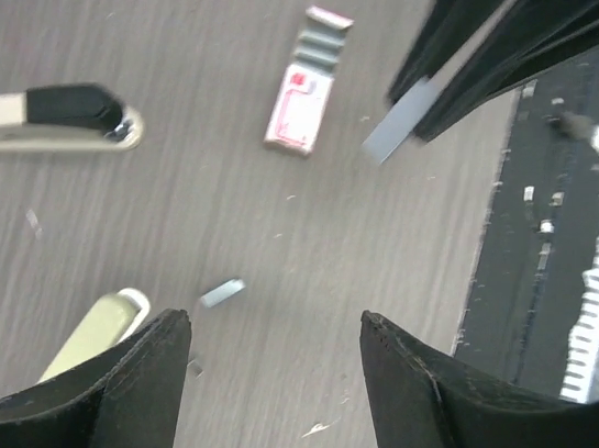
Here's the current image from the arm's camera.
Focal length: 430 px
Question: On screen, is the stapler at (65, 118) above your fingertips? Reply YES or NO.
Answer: YES

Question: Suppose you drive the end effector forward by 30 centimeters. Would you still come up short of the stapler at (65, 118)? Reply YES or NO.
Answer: NO

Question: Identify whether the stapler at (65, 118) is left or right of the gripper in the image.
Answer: Left

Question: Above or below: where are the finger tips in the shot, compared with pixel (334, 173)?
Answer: Below

